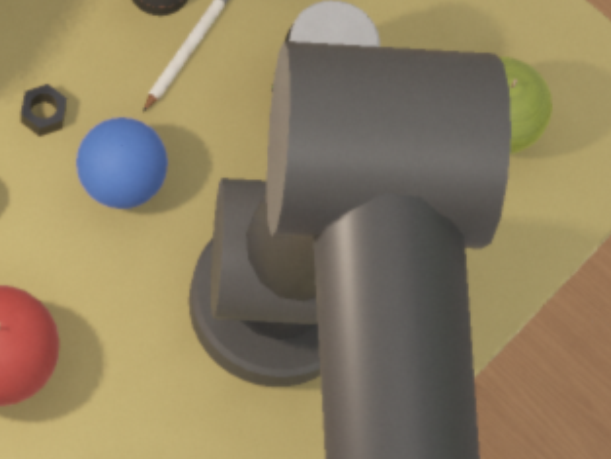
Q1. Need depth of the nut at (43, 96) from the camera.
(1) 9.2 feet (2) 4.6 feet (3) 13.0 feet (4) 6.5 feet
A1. 2

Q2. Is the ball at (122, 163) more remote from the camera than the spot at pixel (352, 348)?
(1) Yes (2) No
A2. 1

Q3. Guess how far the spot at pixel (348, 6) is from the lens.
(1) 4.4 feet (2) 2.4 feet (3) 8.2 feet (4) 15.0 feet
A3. 1

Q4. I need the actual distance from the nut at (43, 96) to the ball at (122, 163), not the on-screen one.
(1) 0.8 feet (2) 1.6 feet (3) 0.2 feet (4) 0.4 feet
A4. 4

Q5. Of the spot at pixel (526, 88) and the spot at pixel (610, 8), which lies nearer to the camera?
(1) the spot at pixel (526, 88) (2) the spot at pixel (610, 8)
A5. 1

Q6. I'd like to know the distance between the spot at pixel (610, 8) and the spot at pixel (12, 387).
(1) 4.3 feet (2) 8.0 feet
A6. 1

